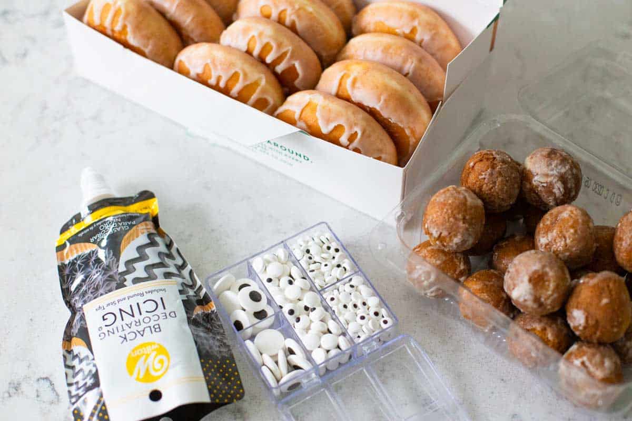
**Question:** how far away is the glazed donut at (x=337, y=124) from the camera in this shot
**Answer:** 737 millimetres

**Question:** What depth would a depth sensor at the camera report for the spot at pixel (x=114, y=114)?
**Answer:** 868 millimetres

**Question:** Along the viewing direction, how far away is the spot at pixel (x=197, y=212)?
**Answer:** 787 millimetres

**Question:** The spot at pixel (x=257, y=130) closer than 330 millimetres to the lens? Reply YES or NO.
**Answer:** NO

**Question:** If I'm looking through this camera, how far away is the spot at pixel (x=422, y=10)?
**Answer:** 809 millimetres

